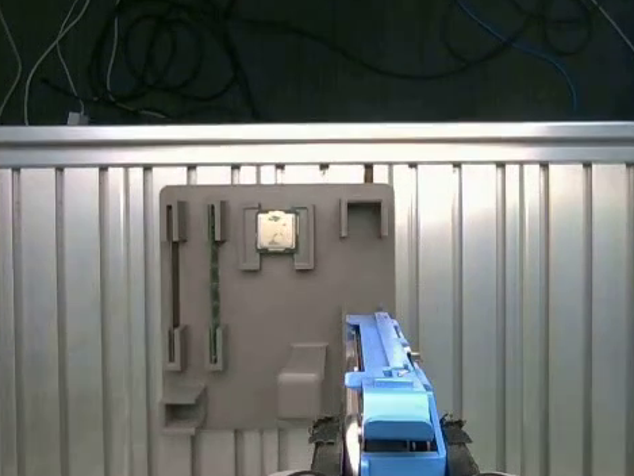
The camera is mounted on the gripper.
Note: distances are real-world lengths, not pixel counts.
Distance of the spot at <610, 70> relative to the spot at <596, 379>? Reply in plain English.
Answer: Roughly 1.05 m.
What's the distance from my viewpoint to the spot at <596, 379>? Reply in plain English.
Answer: Its depth is about 0.47 m.
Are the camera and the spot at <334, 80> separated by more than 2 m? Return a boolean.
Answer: false
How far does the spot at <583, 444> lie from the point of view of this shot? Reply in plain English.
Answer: Estimated at 0.47 m.
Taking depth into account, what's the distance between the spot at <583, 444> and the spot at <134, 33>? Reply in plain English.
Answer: About 1.28 m.
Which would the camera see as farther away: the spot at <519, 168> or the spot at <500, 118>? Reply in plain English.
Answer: The spot at <500, 118> is the more distant one.
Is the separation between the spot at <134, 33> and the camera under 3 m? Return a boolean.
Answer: true
